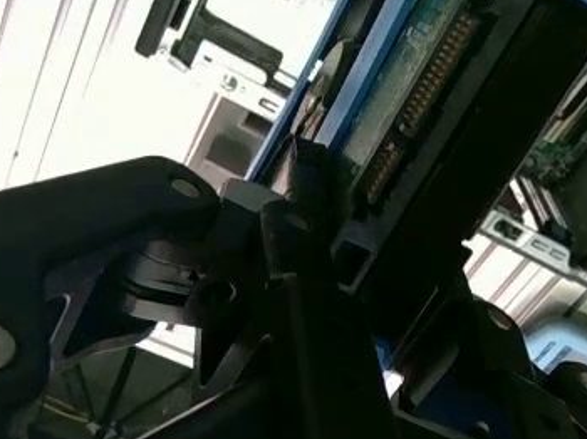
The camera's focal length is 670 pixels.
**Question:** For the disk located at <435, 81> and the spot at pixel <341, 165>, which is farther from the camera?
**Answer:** The spot at pixel <341, 165>

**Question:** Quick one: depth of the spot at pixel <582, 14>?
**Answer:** ~10.4 cm

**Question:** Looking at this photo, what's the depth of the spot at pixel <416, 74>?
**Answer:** ~12.1 cm

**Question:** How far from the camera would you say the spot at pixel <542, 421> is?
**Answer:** ~9.2 cm

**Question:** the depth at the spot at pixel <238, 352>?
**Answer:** ~9.8 cm

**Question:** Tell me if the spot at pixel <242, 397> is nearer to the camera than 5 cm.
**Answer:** No

